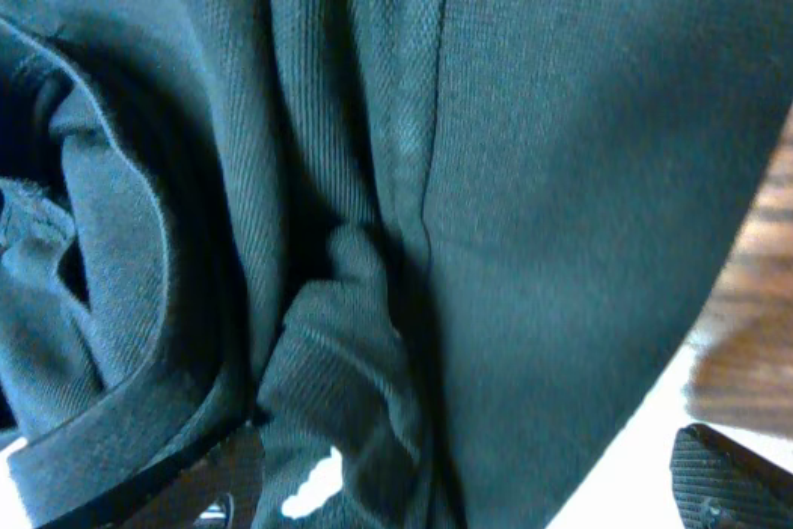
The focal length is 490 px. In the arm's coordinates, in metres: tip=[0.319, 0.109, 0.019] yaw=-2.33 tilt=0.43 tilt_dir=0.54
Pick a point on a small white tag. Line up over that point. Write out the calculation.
Small white tag: at (321, 487)
Spot straight below the gripper: (501, 395)
Gap right in the image ≈ -0.040 m
Gap up in the image ≈ -0.027 m
Image right, in the arm's axes = (cos(yaw), sin(yaw)) = (cos(-2.33), sin(-2.33)) = (-0.688, -0.725)
Image up, in the arm's axes = (-sin(yaw), cos(yaw)) = (0.725, -0.688)
Move = gap right × image right + gap up × image up = -0.040 × (-0.688, -0.725) + (-0.027) × (0.725, -0.688) = (0.008, 0.048) m
Goal = tip + move = (0.319, 0.109) + (0.008, 0.048) = (0.327, 0.157) m
Length of the move = √(0.008² + 0.048²) = 0.049 m
Already lined up (within 0.02 m)? 0.049 ≥ 0.02, so no
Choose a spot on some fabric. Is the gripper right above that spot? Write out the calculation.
Fabric: at (365, 213)
Spot straight below the gripper: (501, 395)
Gap right in the image ≈ -0.026 m
Gap up in the image ≈ 0.042 m
Image right, in the arm's axes = (cos(yaw), sin(yaw)) = (cos(-2.33), sin(-2.33)) = (-0.688, -0.725)
Image up, in the arm's axes = (-sin(yaw), cos(yaw)) = (0.725, -0.688)
Move = gap right × image right + gap up × image up = -0.026 × (-0.688, -0.725) + 0.042 × (0.725, -0.688) = (0.048, -0.010) m
Goal = tip + move = (0.319, 0.109) + (0.048, -0.010) = (0.367, 0.099) m
Length of the move = √(0.048² + (-0.010)²) = 0.049 m
Lined up (within 0.02 m)? 0.049 ≥ 0.02, so no
